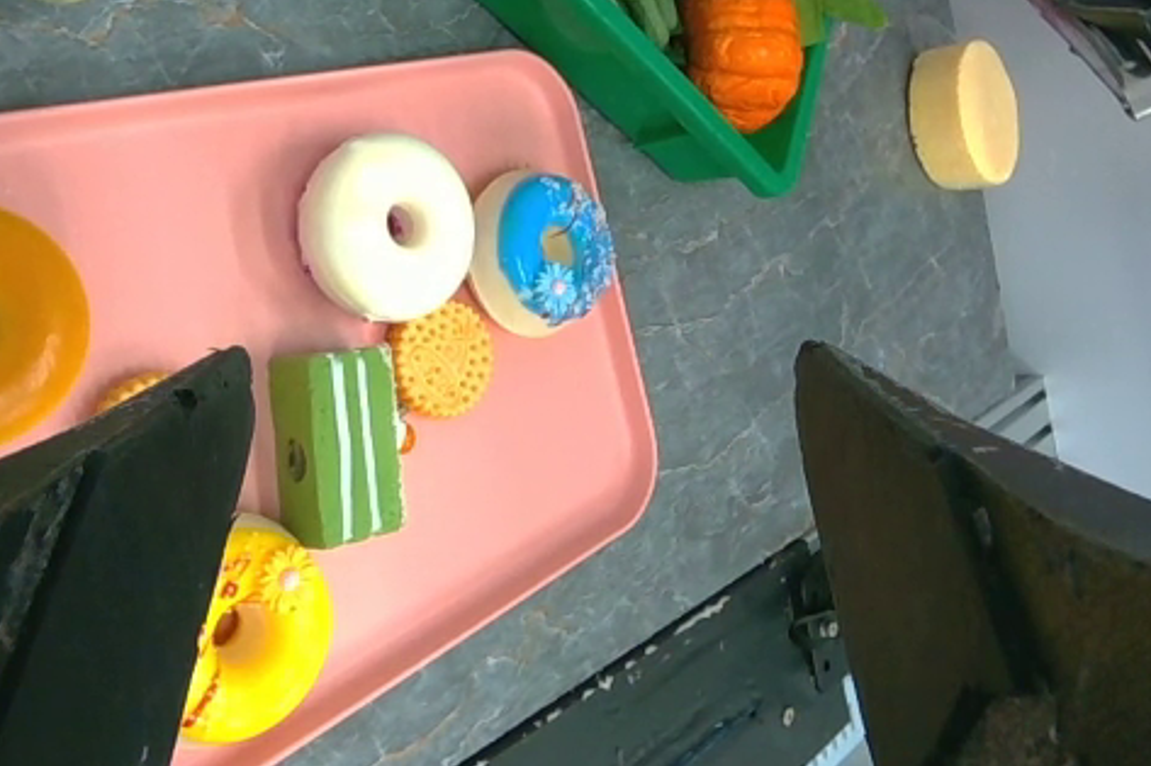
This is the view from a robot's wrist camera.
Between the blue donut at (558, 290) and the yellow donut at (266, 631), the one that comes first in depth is the yellow donut.
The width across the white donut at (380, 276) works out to 7 cm.
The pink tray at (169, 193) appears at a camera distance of 32 cm.
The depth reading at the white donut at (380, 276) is 33 cm.
